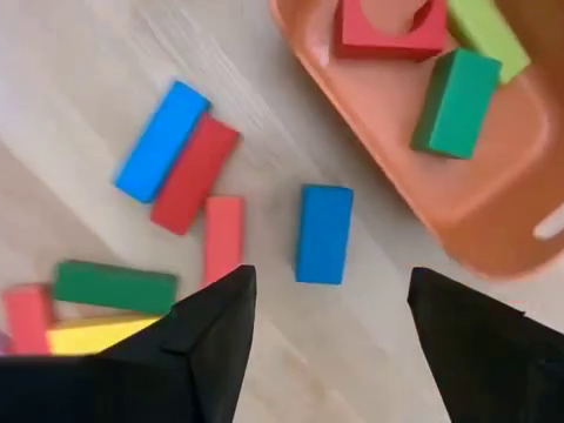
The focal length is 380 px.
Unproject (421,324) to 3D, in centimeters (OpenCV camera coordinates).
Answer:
(3.6, 3.0, 9.7)

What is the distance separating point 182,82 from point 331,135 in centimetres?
9.8

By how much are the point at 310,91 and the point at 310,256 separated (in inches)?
4.16

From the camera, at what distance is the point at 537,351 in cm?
5.8

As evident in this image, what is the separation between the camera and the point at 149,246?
0.844 feet

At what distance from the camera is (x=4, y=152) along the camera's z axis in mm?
239

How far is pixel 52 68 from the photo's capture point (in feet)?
0.76

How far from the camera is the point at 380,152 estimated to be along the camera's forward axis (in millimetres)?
251

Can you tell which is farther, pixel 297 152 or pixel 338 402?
pixel 338 402

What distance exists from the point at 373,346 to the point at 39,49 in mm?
294

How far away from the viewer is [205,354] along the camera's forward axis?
6.2 cm

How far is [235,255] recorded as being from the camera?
25.1 cm

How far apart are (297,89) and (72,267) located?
0.18 m

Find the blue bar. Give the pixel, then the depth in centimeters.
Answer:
[324,233], 23.4 centimeters

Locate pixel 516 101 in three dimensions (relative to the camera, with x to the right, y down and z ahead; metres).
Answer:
(0.157, -0.074, 0.246)

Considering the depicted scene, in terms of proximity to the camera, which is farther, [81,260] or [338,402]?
[338,402]

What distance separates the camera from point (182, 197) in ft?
0.78

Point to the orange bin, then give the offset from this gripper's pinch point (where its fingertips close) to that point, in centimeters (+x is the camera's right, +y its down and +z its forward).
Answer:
(488, 176), offset (12.8, -4.3, 14.9)

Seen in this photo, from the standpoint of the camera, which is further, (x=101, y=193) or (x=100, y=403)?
(x=101, y=193)
